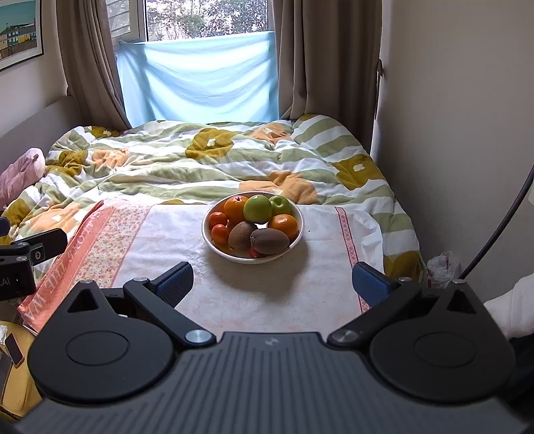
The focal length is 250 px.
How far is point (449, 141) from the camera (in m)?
0.737
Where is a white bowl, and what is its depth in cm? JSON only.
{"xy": [219, 205], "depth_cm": 52.8}
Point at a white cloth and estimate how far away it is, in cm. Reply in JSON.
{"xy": [303, 291], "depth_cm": 39.6}
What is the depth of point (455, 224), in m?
0.722
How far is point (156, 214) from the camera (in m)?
0.554
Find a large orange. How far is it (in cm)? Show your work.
Location: (286, 223)
Endpoints: (272, 217), (298, 232)
Size in pixels = √((298 - 272)² + (232 - 217)²) = 30 px
Actual size ≈ 5.5 cm
Depth = focal length · actual size / size in pixels = 250 · 5.5 / 30 = 45.8 cm
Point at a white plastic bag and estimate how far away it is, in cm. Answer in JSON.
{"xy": [444, 267], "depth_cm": 70.8}
